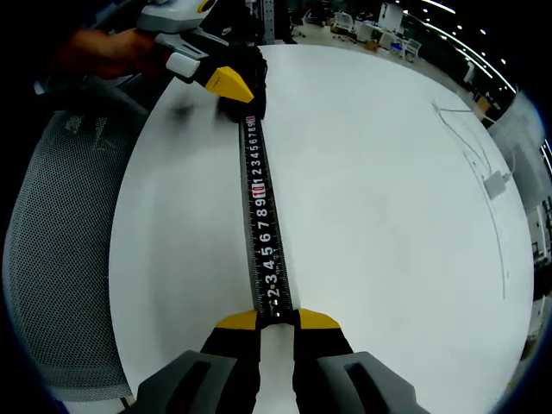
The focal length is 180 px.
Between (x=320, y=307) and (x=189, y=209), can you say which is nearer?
(x=320, y=307)

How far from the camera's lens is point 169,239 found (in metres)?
0.139

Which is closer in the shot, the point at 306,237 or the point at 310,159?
the point at 306,237

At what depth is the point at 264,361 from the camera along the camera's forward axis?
0.346ft

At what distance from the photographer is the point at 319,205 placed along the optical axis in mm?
145

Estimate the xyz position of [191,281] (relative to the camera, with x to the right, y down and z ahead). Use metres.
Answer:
(-0.069, 0.049, 0.127)

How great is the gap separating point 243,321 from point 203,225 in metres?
0.087

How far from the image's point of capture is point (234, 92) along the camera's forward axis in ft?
0.483

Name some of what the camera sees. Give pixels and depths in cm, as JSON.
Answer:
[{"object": "dark metal blade", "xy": [261, 216], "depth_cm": 12.5}]

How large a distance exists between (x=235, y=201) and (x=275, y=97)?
15.0cm

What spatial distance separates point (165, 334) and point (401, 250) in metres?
0.216

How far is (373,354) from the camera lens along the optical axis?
0.338ft

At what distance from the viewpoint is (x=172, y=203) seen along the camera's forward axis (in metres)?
0.150

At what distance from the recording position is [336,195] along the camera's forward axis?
0.148 meters

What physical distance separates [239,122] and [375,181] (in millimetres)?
154

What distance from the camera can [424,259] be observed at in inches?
4.97

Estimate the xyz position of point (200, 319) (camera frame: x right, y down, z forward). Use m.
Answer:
(-0.061, 0.078, 0.117)

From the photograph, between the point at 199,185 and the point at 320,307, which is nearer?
the point at 320,307
